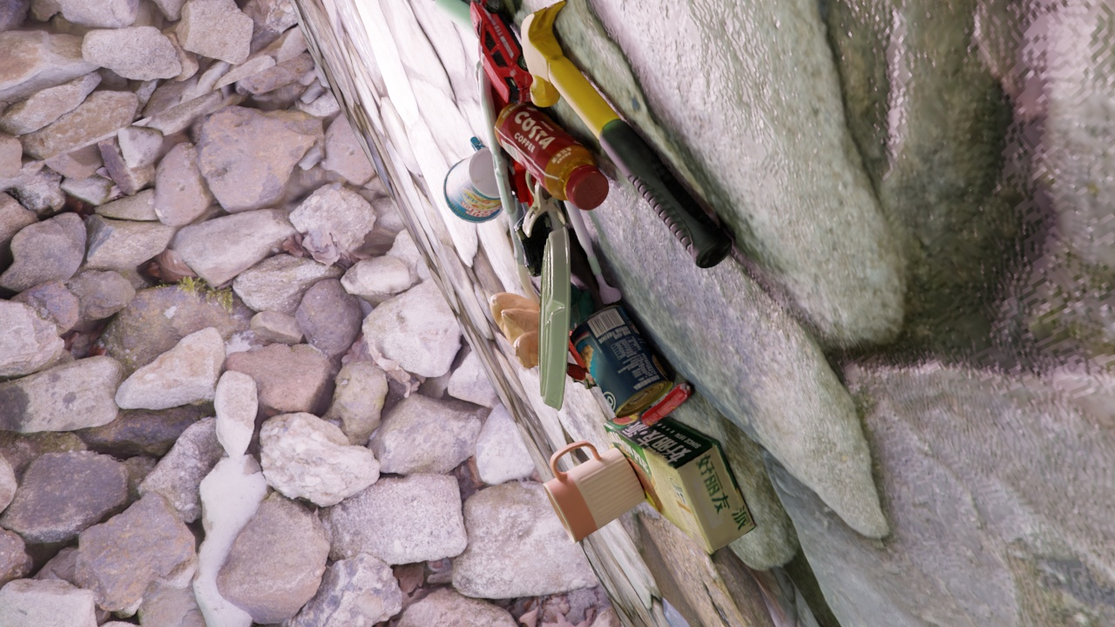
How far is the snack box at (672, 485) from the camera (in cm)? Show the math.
Edges: (639, 420), (720, 549)
True size ≈ 18.3 cm
Size in the image = √((720 - 639)² + (549 - 420)²) = 152 px
Focal length ≈ 800 px
Depth = focal length · true size / size in the image = 800 · 18.3 / 152 = 96.3 cm
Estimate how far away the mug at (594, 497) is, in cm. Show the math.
Edges: (553, 508), (628, 461)
True size ≈ 11.3 cm
Size in the image = √((628 - 553)² + (508 - 461)²) = 89 px
Depth = focal length · true size / size in the image = 800 · 11.3 / 89 = 101.6 cm
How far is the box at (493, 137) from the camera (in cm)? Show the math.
Edges: (476, 64), (516, 222)
True size ≈ 19.6 cm
Size in the image = √((516 - 476)² + (222 - 64)²) = 163 px
Depth = focal length · true size / size in the image = 800 · 19.6 / 163 = 96.2 cm
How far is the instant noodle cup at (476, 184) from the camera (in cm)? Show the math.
Edges: (475, 151), (489, 220)
True size ≈ 9.9 cm
Size in the image = √((489 - 475)² + (220 - 151)²) = 70 px
Depth = focal length · true size / size in the image = 800 · 9.9 / 70 = 113.1 cm
